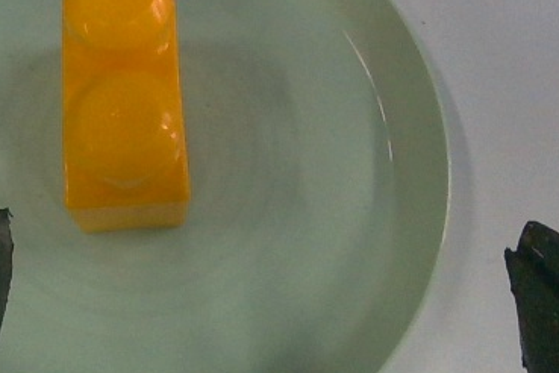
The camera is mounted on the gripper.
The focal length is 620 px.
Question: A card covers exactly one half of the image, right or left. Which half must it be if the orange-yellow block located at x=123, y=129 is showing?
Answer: right

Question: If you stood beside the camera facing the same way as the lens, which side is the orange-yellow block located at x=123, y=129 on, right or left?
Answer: left

